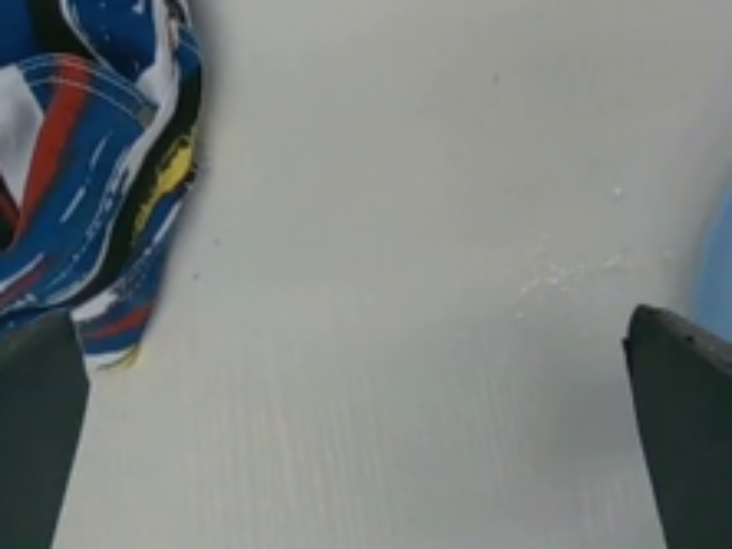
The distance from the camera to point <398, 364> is thirty-four centimetres.
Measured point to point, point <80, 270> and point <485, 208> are fifteen centimetres apart.
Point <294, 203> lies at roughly thirty-six centimetres from the camera.
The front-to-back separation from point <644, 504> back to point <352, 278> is five centimetres.
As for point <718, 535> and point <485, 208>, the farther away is point <485, 208>.
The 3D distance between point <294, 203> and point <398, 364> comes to seven centimetres.
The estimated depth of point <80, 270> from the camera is thirty-four centimetres.
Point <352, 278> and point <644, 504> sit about thirteen centimetres from each other.
